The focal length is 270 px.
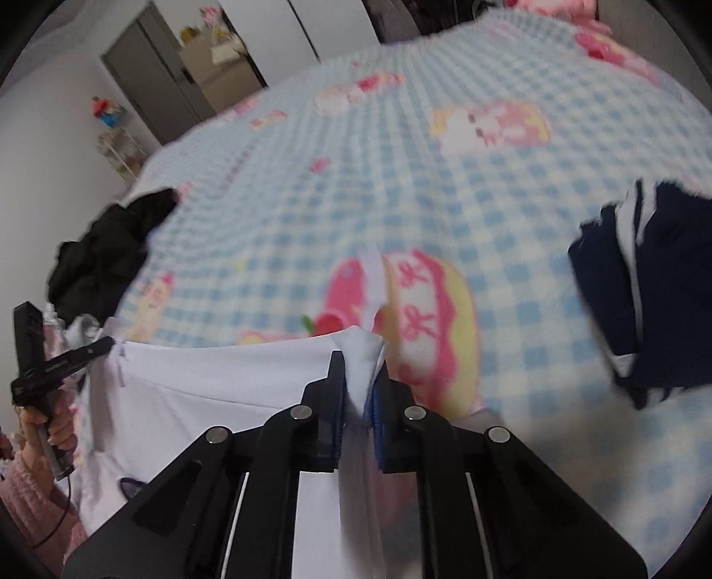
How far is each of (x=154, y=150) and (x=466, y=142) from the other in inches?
118.96

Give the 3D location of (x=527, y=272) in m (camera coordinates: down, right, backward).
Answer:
(-0.011, 0.112, -0.151)

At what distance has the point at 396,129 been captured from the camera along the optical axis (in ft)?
1.036

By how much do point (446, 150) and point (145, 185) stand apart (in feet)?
3.602

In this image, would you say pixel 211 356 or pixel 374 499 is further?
pixel 211 356

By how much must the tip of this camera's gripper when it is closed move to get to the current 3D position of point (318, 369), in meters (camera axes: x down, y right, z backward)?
(0.008, -0.021, -0.020)

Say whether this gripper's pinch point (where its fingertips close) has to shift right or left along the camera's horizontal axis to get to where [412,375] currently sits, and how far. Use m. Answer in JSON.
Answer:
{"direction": "right", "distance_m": 0.031}

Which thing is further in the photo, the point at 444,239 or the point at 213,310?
the point at 213,310

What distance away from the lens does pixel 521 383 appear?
12.2 cm

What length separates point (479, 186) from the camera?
21.2 centimetres

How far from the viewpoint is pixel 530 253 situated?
0.511ft

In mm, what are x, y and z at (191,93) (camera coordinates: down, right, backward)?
(-1775, -1477, -1661)

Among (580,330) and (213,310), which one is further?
(213,310)

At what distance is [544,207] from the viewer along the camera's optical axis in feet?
0.541

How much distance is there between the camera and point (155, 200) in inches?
18.90

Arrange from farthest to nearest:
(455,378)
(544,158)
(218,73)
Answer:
(218,73) > (544,158) > (455,378)

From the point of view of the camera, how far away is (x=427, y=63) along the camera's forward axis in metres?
0.438

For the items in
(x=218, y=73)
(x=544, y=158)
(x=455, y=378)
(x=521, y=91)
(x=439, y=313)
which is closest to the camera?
(x=455, y=378)

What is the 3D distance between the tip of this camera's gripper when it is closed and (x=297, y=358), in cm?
4.7

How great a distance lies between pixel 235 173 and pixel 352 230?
350 mm

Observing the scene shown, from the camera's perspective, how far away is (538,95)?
0.214m

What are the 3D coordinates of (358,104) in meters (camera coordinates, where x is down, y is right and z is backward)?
(-0.344, 0.007, -0.425)

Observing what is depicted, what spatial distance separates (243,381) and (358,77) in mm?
703

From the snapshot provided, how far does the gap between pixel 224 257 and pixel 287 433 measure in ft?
0.889

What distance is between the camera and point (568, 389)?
0.104 m

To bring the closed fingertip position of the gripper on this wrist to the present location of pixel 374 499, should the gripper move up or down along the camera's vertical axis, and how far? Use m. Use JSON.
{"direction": "down", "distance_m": 0.066}

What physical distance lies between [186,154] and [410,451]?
3.424 ft
